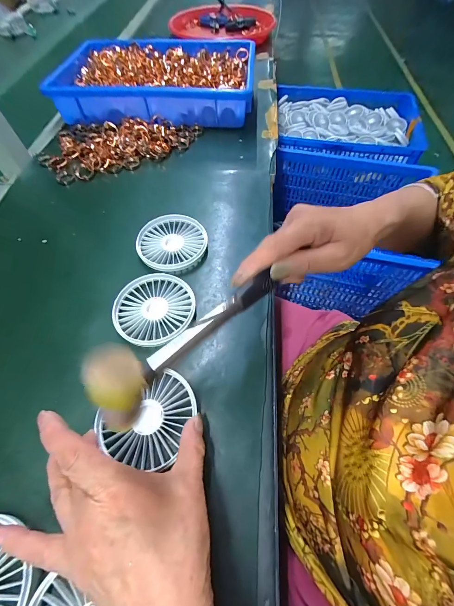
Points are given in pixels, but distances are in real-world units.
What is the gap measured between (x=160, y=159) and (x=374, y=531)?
1.667ft

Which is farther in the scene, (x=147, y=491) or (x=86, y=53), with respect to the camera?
(x=86, y=53)

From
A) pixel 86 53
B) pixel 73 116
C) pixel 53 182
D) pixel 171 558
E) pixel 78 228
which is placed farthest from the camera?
pixel 86 53

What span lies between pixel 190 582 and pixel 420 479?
14.5cm

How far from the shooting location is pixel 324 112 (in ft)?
3.96

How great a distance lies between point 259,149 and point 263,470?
463 millimetres

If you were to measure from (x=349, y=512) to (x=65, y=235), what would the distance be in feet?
1.40

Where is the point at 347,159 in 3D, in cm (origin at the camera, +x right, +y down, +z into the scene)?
(47.1, -56.2, 103.0)

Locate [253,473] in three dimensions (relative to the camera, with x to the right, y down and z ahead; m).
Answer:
(0.022, 0.145, 0.224)

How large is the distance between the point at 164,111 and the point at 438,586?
614 mm

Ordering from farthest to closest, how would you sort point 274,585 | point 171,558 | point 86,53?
point 86,53, point 274,585, point 171,558

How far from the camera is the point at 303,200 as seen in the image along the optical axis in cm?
121.7

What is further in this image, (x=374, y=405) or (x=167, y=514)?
(x=374, y=405)

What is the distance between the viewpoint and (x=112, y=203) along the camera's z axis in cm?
39.1

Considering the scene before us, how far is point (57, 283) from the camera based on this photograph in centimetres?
34.1

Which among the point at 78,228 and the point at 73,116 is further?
the point at 73,116

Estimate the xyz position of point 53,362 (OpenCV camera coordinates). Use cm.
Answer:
(-19.3, 6.6, 29.4)

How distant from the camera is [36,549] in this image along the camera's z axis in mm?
168

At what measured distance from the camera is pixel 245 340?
0.927 ft

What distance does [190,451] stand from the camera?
0.663 feet

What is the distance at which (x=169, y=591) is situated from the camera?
0.452 ft

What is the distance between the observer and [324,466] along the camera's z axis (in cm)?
25.2

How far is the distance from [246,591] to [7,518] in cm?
18.8
